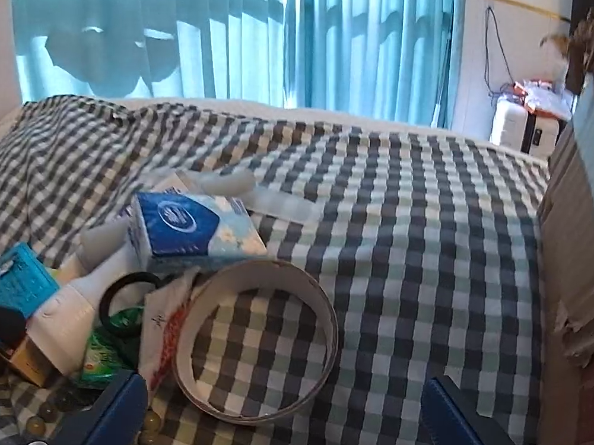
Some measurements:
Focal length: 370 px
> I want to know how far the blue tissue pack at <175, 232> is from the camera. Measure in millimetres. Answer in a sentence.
Measured from the camera, the blue tissue pack at <175, 232> is 189 mm away.
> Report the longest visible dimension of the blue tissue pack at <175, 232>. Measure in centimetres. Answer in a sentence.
Judging from the image, the blue tissue pack at <175, 232> is about 7.6 cm long.
